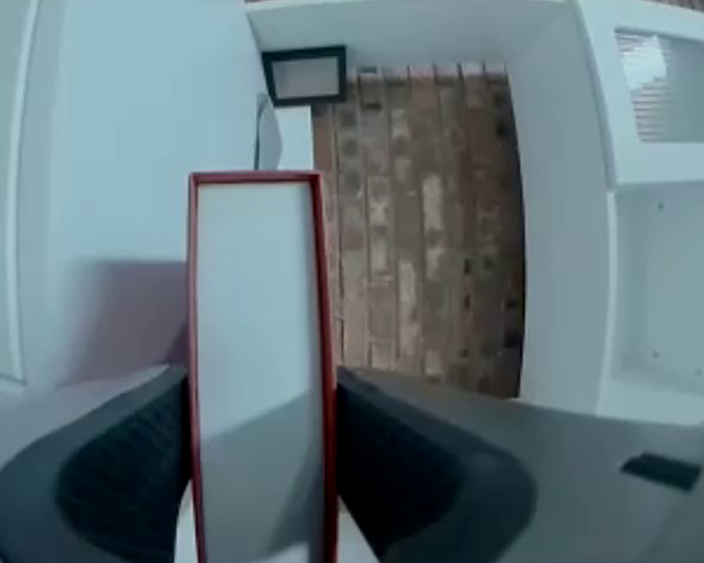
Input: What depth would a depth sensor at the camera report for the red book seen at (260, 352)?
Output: ~9.6 cm
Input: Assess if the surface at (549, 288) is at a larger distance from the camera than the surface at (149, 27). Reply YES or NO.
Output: YES
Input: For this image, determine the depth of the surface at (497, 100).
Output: ~74.7 cm
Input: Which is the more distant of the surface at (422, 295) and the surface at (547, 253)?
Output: the surface at (422, 295)
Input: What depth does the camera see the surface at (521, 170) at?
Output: ~71.3 cm
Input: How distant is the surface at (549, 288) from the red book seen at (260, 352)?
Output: ~68.8 cm
